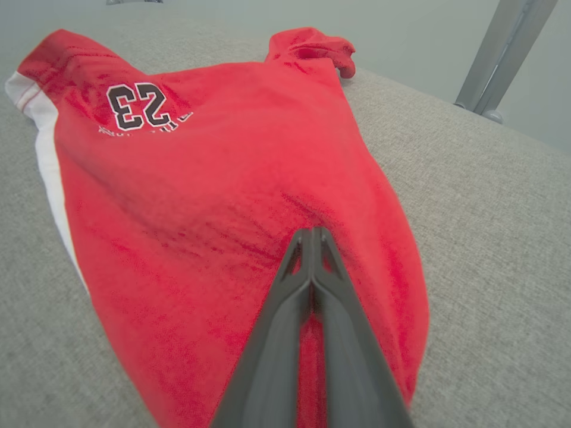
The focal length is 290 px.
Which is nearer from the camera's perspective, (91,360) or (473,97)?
(91,360)

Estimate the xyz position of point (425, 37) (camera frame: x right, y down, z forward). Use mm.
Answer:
(236, -298, 471)

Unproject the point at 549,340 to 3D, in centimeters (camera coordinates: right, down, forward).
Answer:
(11.5, 5.5, 11.6)

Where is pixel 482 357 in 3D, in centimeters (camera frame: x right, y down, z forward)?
(8.1, 5.9, 11.3)

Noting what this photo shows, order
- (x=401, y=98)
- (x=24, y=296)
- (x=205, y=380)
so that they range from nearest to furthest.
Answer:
1. (x=205, y=380)
2. (x=24, y=296)
3. (x=401, y=98)

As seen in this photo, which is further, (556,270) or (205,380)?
(556,270)

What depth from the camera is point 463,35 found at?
43.4cm

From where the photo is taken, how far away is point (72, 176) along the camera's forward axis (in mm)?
167

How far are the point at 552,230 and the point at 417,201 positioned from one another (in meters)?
0.08

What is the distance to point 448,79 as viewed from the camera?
1.599 feet

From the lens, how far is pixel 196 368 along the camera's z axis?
10.9cm

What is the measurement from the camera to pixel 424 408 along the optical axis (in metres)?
0.10

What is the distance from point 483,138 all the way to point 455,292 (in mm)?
147

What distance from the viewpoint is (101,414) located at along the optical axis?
107 mm

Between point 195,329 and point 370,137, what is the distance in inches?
6.48

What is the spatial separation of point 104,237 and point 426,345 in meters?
0.15

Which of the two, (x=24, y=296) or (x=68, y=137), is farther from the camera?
(x=68, y=137)

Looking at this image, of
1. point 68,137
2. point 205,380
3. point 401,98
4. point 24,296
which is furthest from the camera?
point 401,98

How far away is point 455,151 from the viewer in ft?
0.65

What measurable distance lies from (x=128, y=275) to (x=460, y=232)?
167 mm

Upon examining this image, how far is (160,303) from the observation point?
12.4 centimetres

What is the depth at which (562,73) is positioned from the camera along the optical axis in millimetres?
383

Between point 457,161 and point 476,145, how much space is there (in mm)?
33
